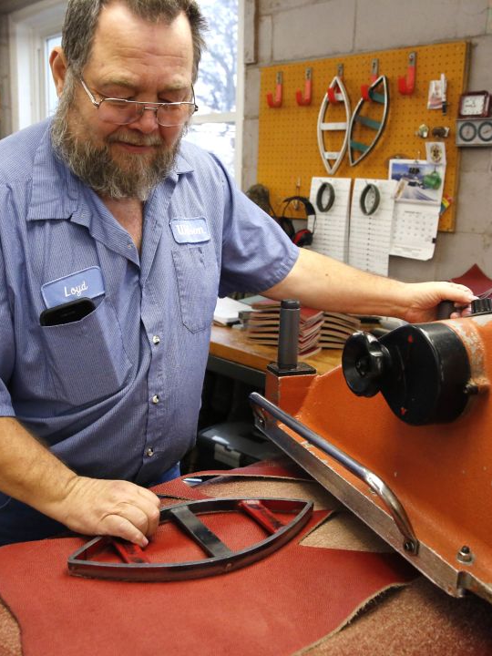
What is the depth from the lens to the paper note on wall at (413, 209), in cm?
269.5
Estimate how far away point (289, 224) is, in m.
3.09
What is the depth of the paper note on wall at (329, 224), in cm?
302.1
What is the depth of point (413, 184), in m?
2.67
